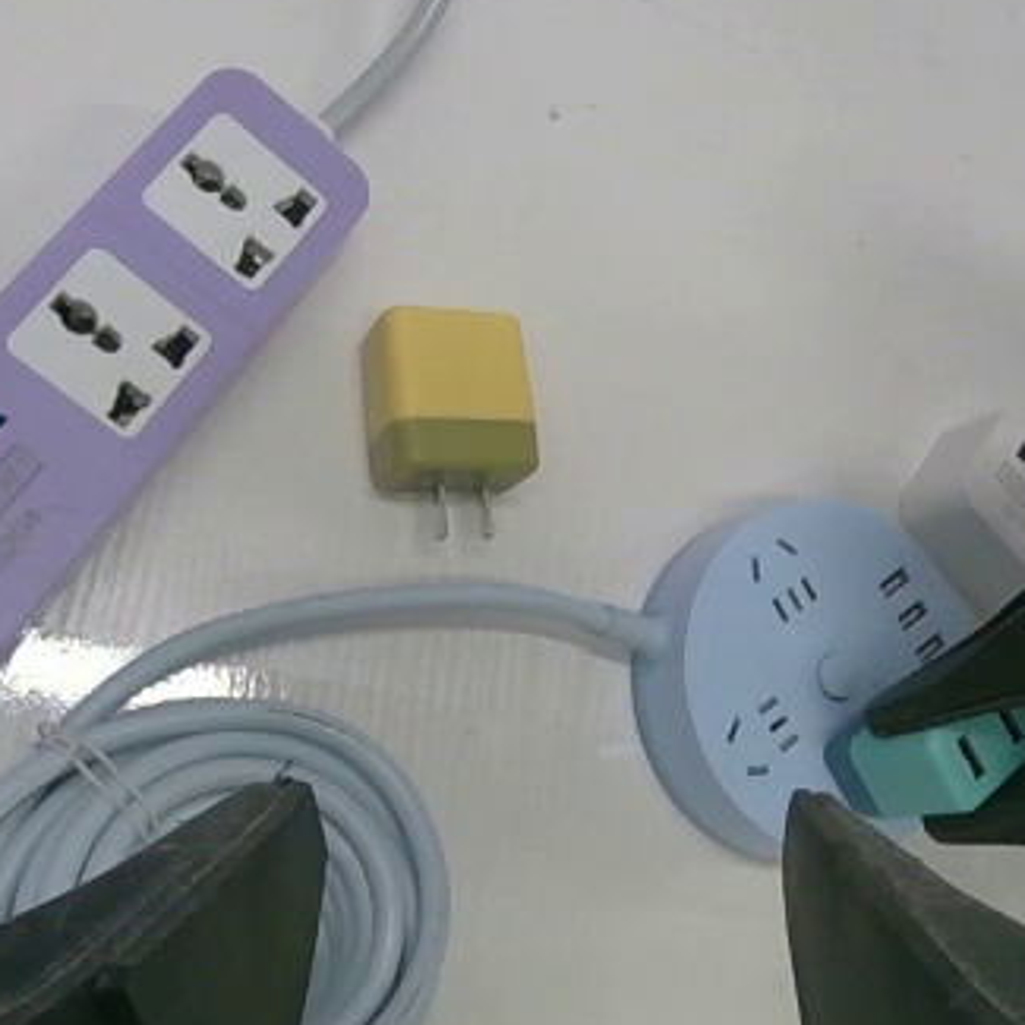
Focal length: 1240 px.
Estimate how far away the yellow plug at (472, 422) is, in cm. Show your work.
Physical span ≈ 4.4 cm
Opposite edges: (367, 422), (534, 422)
Span in the image = 534 - 367 = 167 px
Distance from the camera = focal length × physical span / span in the image = 1240 × 4.4 / 167 = 32.7 cm
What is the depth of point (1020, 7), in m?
0.485
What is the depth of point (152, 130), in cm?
31.9
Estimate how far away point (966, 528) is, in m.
0.404
